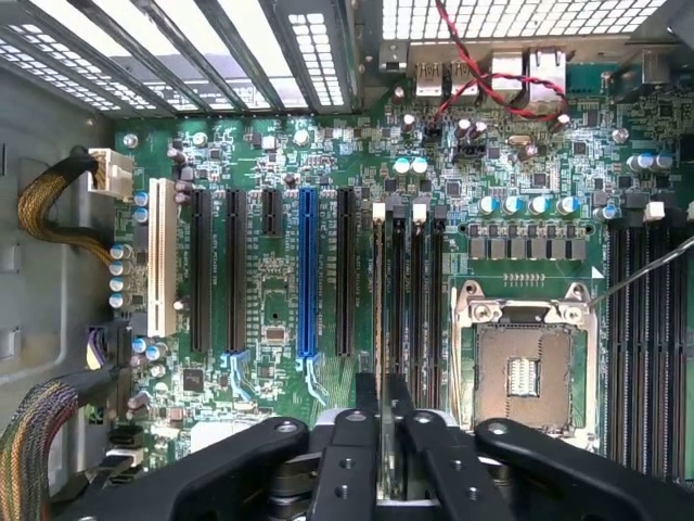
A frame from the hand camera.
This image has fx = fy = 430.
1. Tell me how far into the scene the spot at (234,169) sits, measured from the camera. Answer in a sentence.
Seen from the camera, the spot at (234,169) lies at a depth of 9.6 in.
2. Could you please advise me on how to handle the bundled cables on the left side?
Please hold them by their connectors rather than pulling on the wires, and move them gently so they don't strain the board.
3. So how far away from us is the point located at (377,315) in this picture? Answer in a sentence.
The camera's distance to the point located at (377,315) comes out to 9.1 in.
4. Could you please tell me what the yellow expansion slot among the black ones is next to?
The brightly coloured slot among the black ones is actually blue rather than yellow, and it sits between black slots.
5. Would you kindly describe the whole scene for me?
The view looks into an open computer case holding a large green circuit board with many slots, capacitors and a square metal-framed processor socket. Bundles of cables run along the left side, and a twisted red and black wire crosses near the top. A black mechanical gripper reaches in from the bottom.
